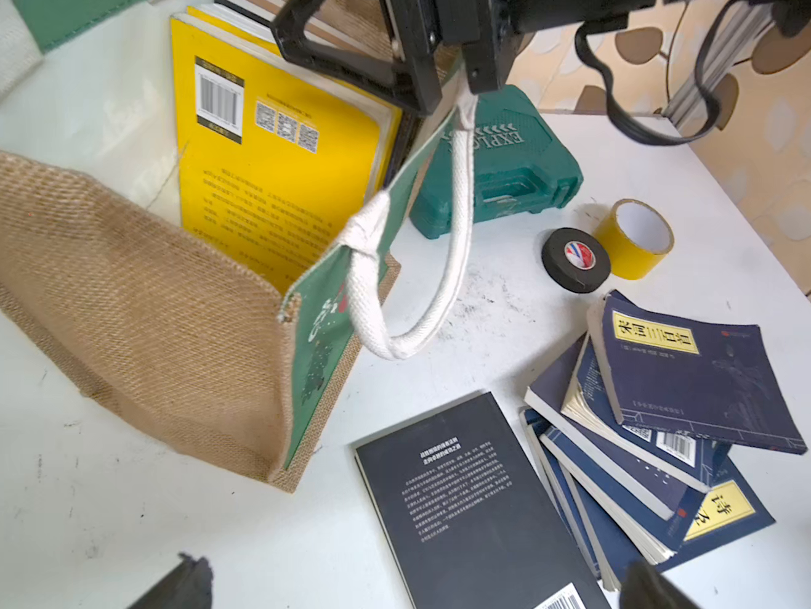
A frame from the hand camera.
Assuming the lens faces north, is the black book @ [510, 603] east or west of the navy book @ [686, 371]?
West
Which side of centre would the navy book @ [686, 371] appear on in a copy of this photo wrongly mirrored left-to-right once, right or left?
Left
